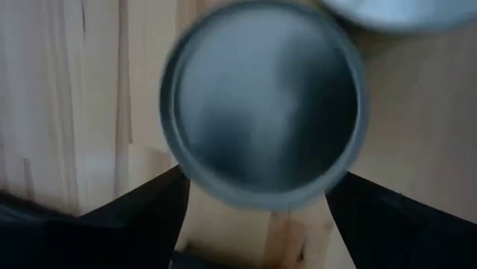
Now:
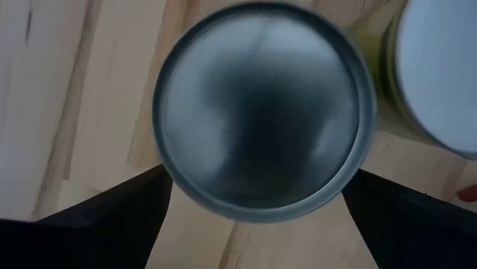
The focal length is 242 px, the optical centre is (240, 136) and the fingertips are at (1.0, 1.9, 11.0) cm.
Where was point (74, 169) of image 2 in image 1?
[135, 134]
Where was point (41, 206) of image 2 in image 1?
[118, 170]
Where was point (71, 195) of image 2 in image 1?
[136, 157]
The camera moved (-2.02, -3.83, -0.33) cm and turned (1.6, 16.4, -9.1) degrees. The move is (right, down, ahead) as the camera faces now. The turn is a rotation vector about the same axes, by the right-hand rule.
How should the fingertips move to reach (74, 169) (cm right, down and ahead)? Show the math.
Same point in image 1: (135, 134)
Lens distortion: small
With the camera's turn undone = (135, 134) rotated by (-1.6, -16.4, 9.1) degrees = (40, 115)
Parallax in y = 115 − 169 = -54 px
Pixels from centre = 115 − 136 = -21 px
Depth = (focal length × move down − pixels from centre × move ahead) / parallax = (242 × (-3.83) − (-21) × (-0.33)) / (-54) = (-926.86 − 6.93) / (-54) = -933.79 / (-54) = 17.3 cm
Right of the camera = (x − centre x) × depth / focal length = (74 − 240) × 17.3 / 242 = -11.9 cm
Down from the camera = (y − centre y) × depth / focal length = (169 − 136) × 17.3 / 242 = 2.4 cm
From the fingertips = (right, down, depth) − fingertips = (-11.9, 2.4, 17.3) − (1.0, 1.9, 11.0) = (-12.9, 0.5, 6.3) cm
Would closing now pinch that exact spot? no
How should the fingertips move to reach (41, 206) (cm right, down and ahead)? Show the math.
Same point in image 1: (118, 170)
Lens distortion: small
With the camera's turn undone = (118, 170) rotated by (-1.6, -16.4, 9.1) degrees = (7, 155)
Parallax in y = 155 − 206 = -51 px
Pixels from centre = 155 − 136 = 19 px
Depth = (focal length × move down − pixels from centre × move ahead) / parallax = (242 × (-3.83) − 19 × (-0.33)) / (-51) = (-926.86 − (-6.27)) / (-51) = -920.59 / (-51) = 18.1 cm
Right of the camera ≈ -15.1 cm
Down from the camera ≈ 5.3 cm
From the fingertips = (right, down, depth) − fingertips = (-15.1, 5.3, 18.1) − (1.0, 1.9, 11.0) = (-16.1, 3.4, 7.1) cm
Would closing now pinch that exact spot? no
